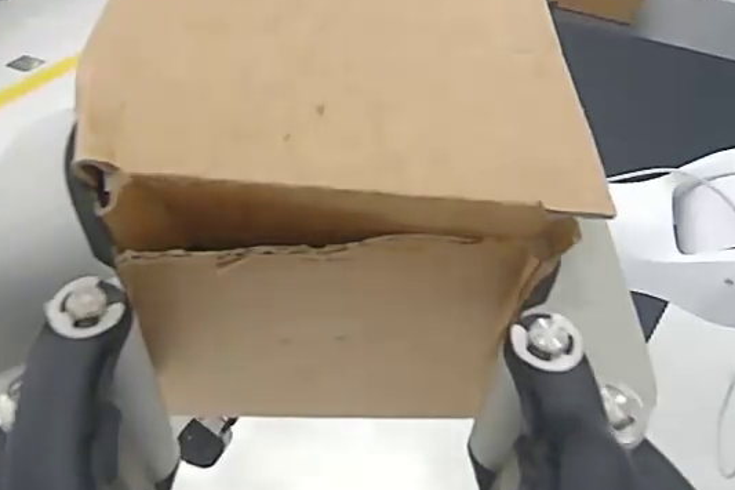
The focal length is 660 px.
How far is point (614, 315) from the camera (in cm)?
9.9
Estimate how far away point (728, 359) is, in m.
1.766
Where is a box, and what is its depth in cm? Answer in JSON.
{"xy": [337, 149], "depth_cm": 10.2}
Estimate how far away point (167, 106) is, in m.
0.106
